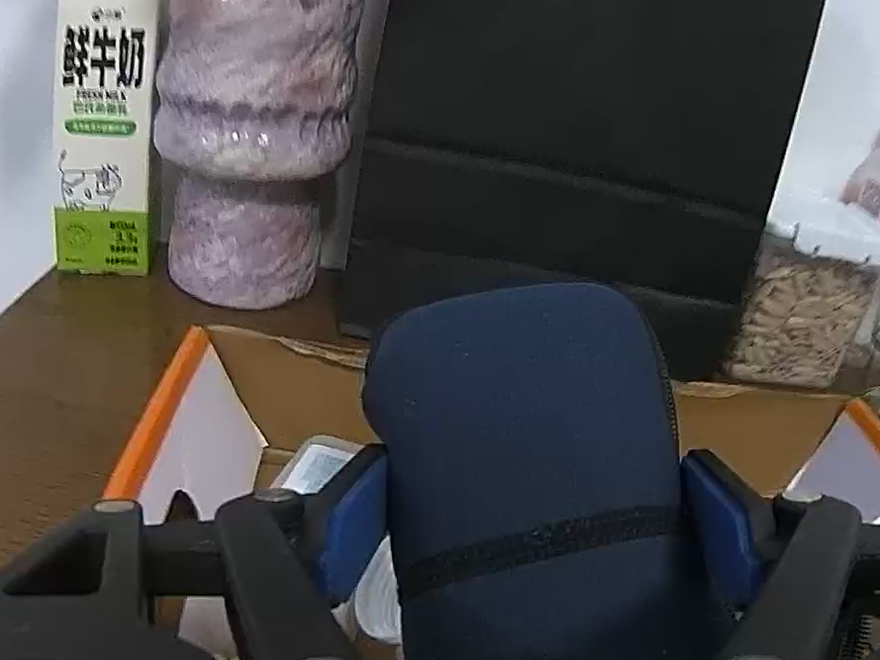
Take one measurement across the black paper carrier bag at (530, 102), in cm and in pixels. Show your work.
Real size ≈ 25.0 cm
Edge pixels: (377, 67), (781, 160)
Apparent size = sqrt((781 - 377)^2 + (160 - 67)^2) = 415 px
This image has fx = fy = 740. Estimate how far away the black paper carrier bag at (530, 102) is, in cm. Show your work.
Depth = focal length * real size / apparent size = 740 * 25.0 / 415 = 44.6 cm
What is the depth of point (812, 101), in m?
0.551
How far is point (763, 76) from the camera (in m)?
0.419
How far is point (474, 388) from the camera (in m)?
0.148
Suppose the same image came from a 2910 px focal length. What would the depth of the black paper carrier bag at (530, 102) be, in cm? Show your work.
Depth = focal length * real size / apparent size = 2910 * 25.0 / 415 = 175.3 cm
